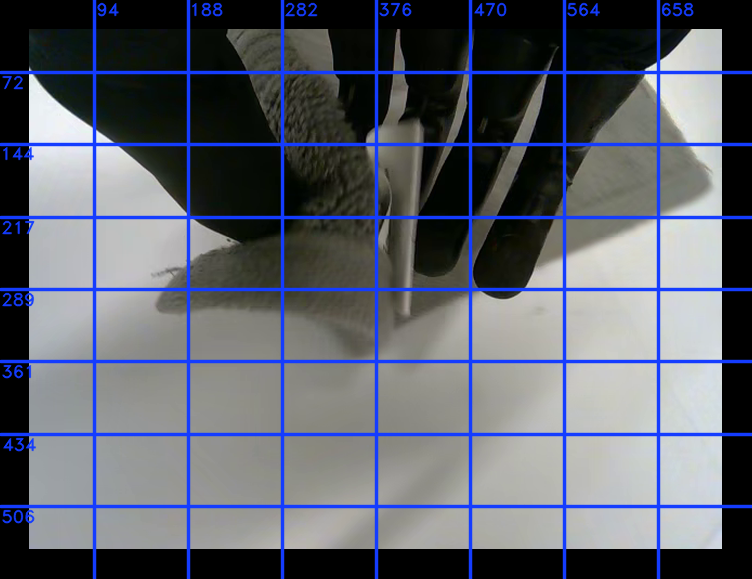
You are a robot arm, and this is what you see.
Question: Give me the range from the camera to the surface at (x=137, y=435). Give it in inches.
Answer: Its depth is about 5.6 in.

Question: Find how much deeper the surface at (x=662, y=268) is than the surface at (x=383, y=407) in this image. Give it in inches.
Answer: Close to 3.0 in.

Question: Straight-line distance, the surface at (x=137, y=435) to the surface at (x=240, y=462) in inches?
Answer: Straight line: 1.4 in.

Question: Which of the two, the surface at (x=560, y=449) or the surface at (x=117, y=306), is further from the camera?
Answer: The surface at (x=560, y=449) is more distant.

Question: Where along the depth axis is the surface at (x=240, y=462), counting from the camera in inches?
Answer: Roughly 5.8 in.

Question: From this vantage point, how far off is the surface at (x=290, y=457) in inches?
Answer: The surface at (x=290, y=457) sits about 6.1 in away.

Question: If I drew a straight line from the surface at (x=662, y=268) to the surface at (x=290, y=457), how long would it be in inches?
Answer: I'd say 9.1 in.

